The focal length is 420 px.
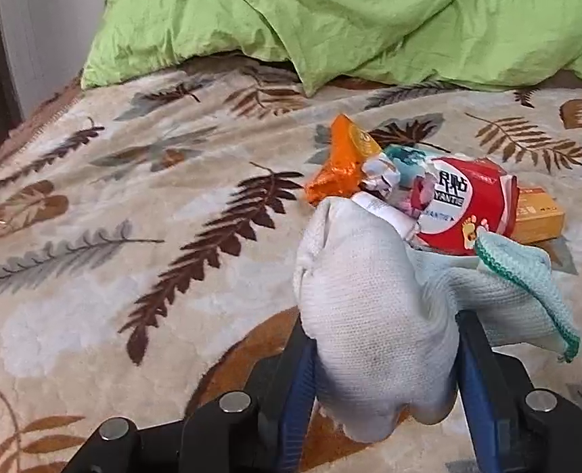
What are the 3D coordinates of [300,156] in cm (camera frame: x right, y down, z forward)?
(0.8, -8.2, 42.8)

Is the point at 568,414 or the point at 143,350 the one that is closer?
the point at 568,414

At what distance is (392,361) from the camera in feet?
0.302

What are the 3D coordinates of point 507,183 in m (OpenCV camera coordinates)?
(0.160, -0.040, 0.279)

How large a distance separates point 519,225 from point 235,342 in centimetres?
22.5

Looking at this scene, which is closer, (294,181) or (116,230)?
(116,230)

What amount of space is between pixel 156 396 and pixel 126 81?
619mm

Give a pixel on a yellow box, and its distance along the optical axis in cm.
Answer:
(539, 214), 28.6 cm

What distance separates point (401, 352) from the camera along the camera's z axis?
0.092 metres

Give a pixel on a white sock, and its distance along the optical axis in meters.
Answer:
(377, 305), 0.095 meters

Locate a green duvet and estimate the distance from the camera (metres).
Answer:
[377, 1], 0.538 metres

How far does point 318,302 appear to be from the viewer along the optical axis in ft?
0.334

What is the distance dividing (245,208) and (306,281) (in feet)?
0.870

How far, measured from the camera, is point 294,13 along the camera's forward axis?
533 millimetres

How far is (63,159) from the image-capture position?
496mm

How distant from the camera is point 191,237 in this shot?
1.121ft

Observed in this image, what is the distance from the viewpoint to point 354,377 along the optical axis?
95 mm

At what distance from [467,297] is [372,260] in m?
0.031

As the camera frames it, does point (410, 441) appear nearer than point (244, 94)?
Yes

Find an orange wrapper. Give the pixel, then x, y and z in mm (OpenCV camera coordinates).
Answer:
(343, 163), at (40, -56, 316)

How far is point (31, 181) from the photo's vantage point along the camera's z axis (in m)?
0.464
